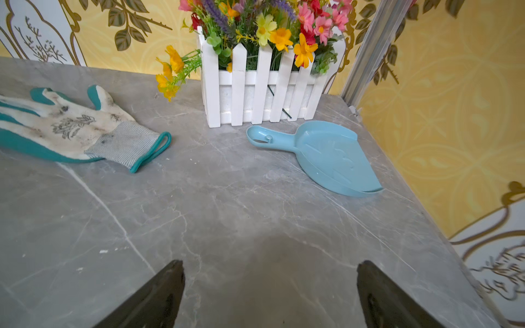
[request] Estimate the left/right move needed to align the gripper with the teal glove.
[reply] From here, 27 cm to the left.
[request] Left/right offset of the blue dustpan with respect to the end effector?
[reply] Approximately 9 cm to the right.
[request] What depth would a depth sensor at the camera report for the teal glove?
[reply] Maybe 23 cm.
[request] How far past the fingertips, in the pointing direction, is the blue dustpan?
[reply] Approximately 23 cm.
